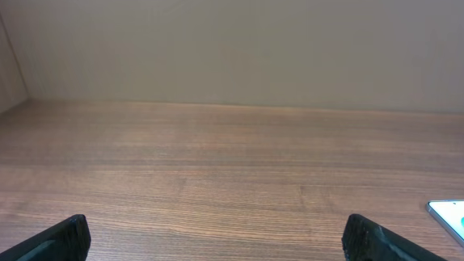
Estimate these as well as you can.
the phone lateral offset relative to the gripper (cm; positive means left): -29
the phone forward offset from the gripper tips along the tool axis (cm): 18
